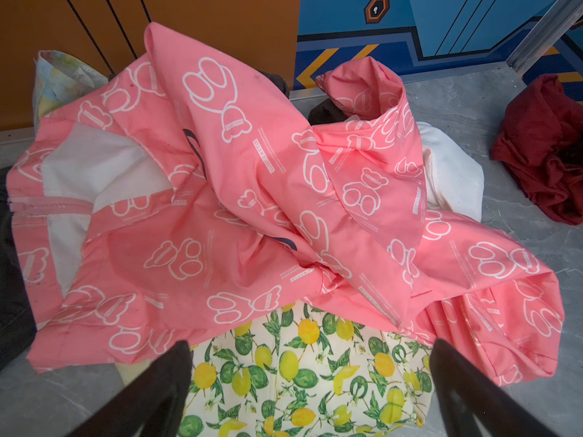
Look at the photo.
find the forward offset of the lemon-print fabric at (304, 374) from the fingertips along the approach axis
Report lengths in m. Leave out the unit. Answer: 0.088
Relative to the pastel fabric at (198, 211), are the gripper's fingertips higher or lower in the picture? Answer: lower
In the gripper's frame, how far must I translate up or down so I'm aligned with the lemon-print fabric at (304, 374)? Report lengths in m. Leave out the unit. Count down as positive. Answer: 0.151
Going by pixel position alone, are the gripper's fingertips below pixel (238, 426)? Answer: no
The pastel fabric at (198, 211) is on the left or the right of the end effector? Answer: left
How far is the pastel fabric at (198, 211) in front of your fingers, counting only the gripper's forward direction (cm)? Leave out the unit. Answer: 15.5
